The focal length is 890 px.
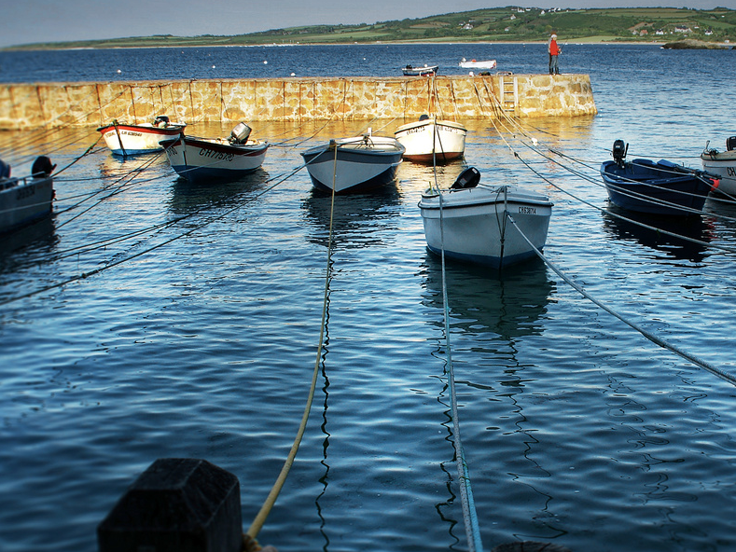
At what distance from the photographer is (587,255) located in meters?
16.9

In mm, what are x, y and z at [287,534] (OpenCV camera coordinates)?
(-574, 1903, 6650)

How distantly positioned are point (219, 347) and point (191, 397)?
1.86m

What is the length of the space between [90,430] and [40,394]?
1.30m

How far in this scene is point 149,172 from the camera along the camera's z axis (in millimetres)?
30762

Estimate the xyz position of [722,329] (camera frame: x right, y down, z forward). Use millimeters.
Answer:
(4656, 704, 11218)

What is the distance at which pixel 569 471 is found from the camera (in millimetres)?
7394

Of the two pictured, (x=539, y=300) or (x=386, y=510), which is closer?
(x=386, y=510)

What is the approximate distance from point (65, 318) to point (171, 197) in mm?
13693

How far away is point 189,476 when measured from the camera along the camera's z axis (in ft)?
11.8

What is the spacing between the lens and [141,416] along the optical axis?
910 cm

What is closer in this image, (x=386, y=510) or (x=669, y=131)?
(x=386, y=510)

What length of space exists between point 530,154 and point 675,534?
1119 inches

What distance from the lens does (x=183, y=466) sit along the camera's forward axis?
372 cm

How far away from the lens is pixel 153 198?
85.2 feet

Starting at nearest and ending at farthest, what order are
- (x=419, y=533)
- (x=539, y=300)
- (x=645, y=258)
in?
1. (x=419, y=533)
2. (x=539, y=300)
3. (x=645, y=258)

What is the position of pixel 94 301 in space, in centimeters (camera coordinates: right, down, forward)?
(-402, 38, 1387)

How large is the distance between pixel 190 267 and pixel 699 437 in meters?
10.8

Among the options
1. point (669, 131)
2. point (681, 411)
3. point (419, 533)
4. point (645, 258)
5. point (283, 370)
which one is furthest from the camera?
point (669, 131)

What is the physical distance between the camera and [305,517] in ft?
22.6

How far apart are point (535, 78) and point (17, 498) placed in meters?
43.6

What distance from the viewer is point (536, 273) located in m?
15.7

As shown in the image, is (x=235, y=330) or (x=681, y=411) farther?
(x=235, y=330)
